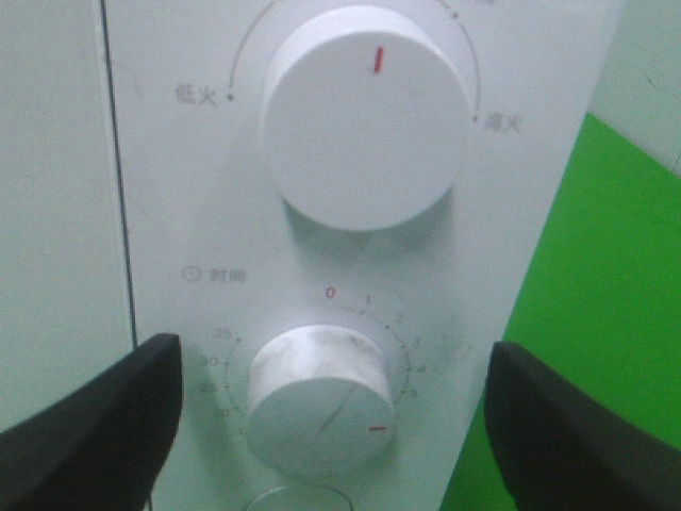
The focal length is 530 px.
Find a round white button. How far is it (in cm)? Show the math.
Position in the image: (365, 117)
Endpoints: (263, 106), (468, 130)
Size in pixels = sqrt((468 - 263)^2 + (130 - 106)^2) = 206 px
Actual size: about 3.5 cm
Depth = focal length * actual size / size in pixels = 530 * 3.5 / 206 = 9.0 cm
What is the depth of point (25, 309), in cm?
12.1
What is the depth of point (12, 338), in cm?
12.5
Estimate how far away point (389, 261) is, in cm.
12.3
